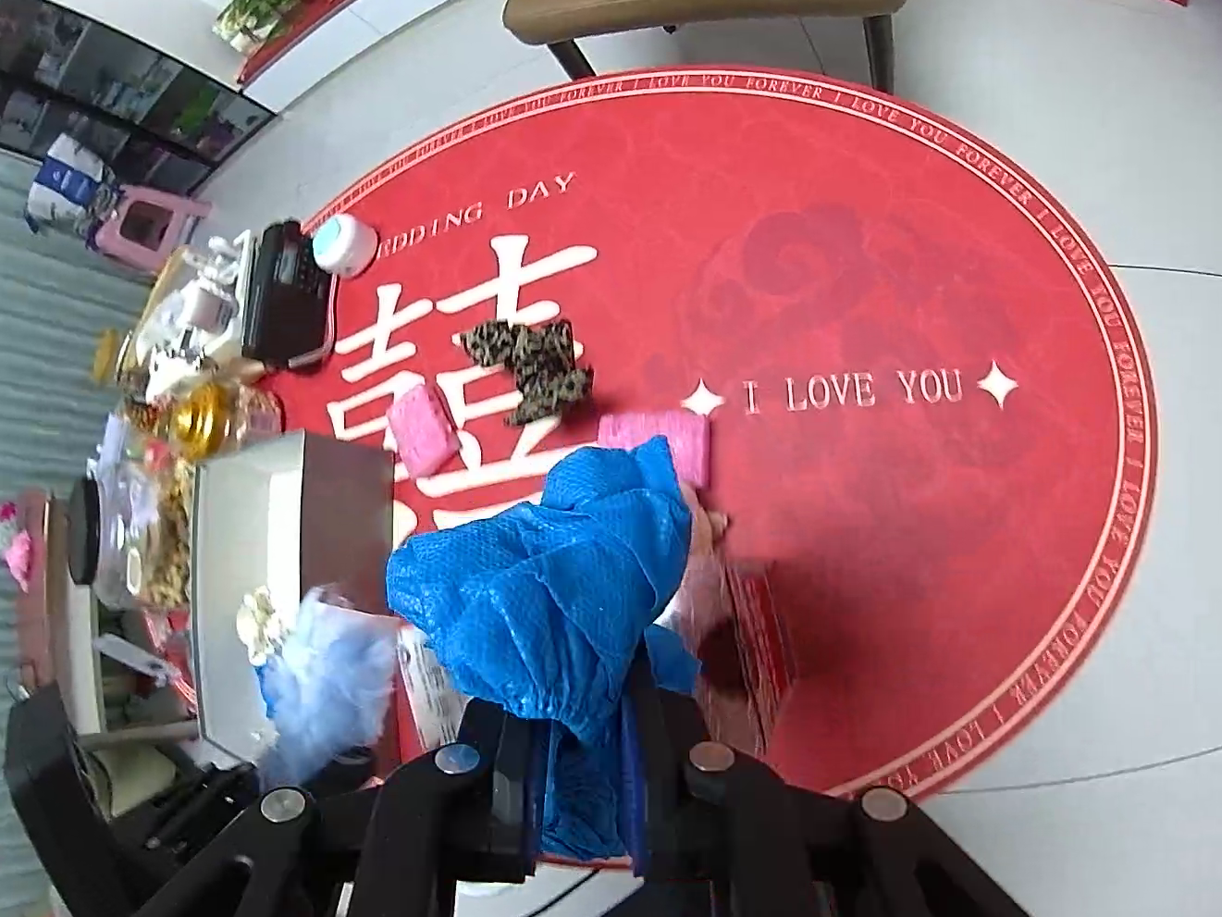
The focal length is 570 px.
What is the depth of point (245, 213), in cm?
155.6
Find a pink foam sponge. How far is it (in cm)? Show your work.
Location: (686, 431)
Opposite edges: (612, 413), (709, 456)
Apparent size = sqrt((709 - 612)**2 + (456 - 413)**2) = 106 px
True size ~ 6.8 cm
Depth = focal length * true size / apparent size = 570 * 6.8 / 106 = 36.6 cm
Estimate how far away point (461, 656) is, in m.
0.088
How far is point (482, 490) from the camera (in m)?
0.428
